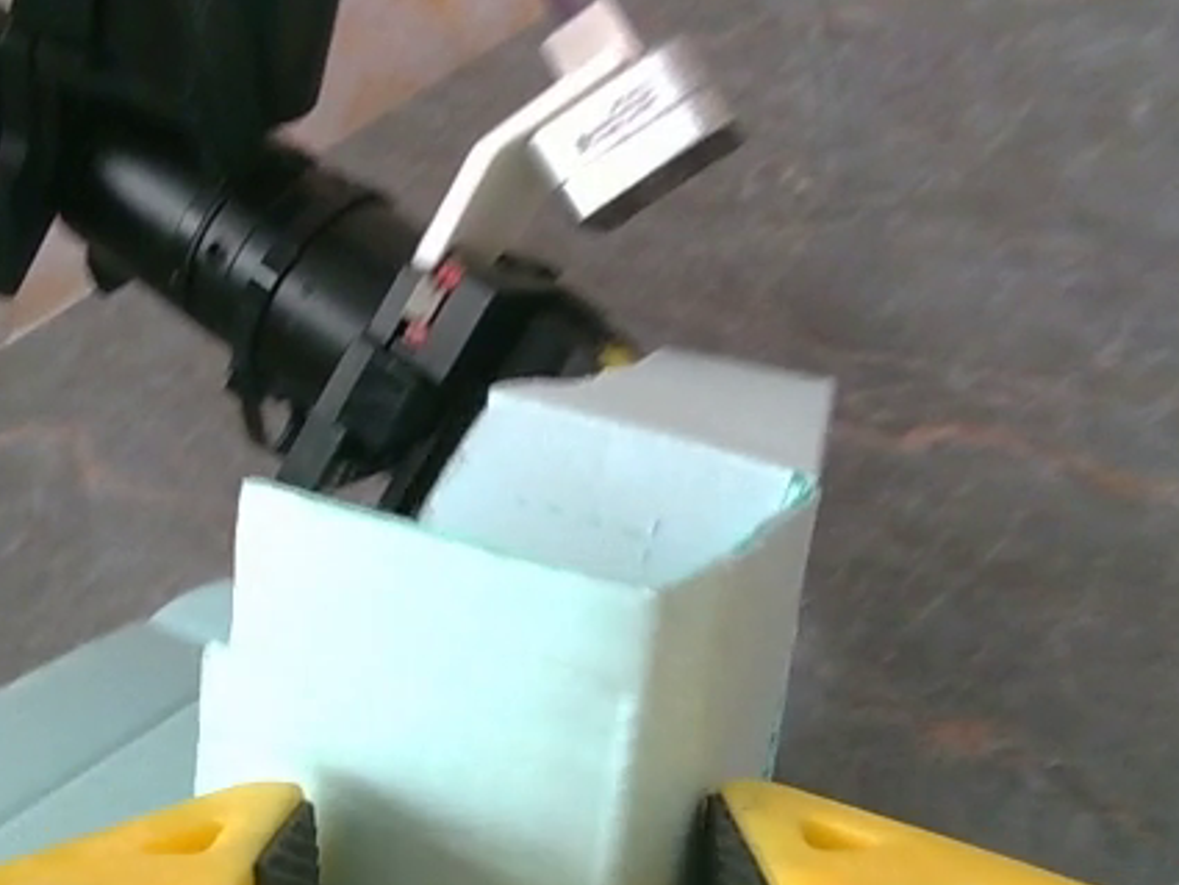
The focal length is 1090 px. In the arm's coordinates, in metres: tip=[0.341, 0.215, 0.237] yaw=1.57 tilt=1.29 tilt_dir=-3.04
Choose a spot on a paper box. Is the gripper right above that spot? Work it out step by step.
Paper box: pixel (522, 683)
Spot straight below the gripper: (509, 831)
Error right in the picture ~ 0.007 m
Error up in the picture ~ 0.002 m
Picture right, in the arm's axes = (cos(yaw), sin(yaw)) = (cos(1.57), sin(1.57)) = (0.001, 1.000)
Picture up, in the arm's axes = (-sin(yaw), cos(yaw)) = (-1.000, 0.001)
Move = error right * picture right + error up * picture up = 0.007 * (0.001, 1.000) + 0.002 * (-1.000, 0.001) = (-0.002, 0.007) m
Target = tip + move = (0.341, 0.215) + (-0.002, 0.007) = (0.339, 0.222) m
Distance to move = sqrt((-0.002)**2 + 0.007**2) = 0.007 m
Lined up (within 0.02 m)? 0.007 < 0.02, so yes
